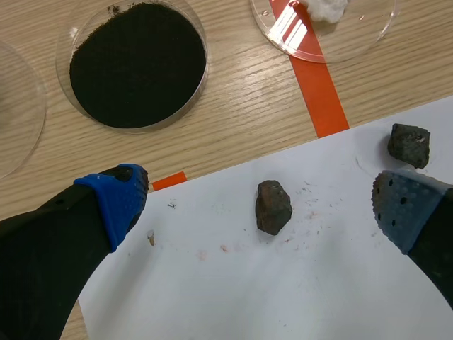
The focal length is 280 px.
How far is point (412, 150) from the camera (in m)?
0.146
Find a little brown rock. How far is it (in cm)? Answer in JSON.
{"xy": [274, 207], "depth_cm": 13.9}
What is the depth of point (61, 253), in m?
0.070
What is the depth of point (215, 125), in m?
0.165
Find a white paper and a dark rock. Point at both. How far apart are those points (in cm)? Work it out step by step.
White paper: at (233, 290), depth ≈ 15.7 cm
Dark rock: at (408, 144), depth ≈ 14.6 cm
Offset in the image plane ≈ 12.3 cm
Depth offset = 15.7 - 14.6 = 1.1 cm
Distance = sqrt(offset in the image plane^2 + depth offset^2) = sqrt(12.3^2 + 1.1^2) = 12.3 cm
